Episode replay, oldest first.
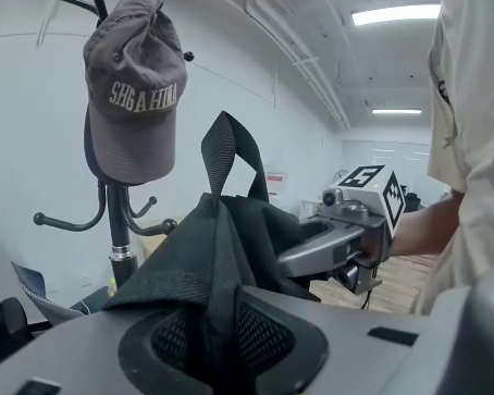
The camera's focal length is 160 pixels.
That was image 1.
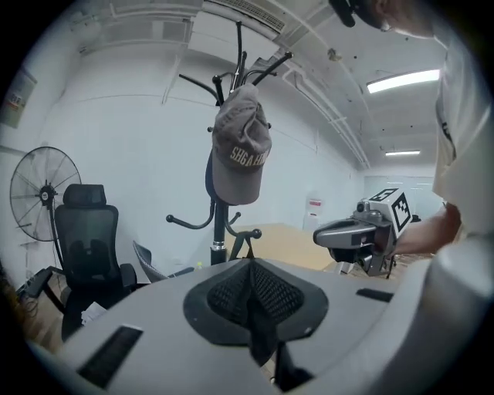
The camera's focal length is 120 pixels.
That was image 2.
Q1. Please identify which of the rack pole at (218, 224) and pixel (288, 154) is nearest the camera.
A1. the rack pole at (218, 224)

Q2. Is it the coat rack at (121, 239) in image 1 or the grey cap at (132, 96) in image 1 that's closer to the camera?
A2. the grey cap

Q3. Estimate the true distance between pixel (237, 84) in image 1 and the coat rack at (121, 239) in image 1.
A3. 2.02 m

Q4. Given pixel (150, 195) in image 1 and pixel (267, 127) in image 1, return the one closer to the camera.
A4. pixel (150, 195) in image 1

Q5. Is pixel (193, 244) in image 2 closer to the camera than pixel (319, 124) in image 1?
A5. yes

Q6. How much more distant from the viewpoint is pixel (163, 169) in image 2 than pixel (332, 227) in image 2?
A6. 0.78 m

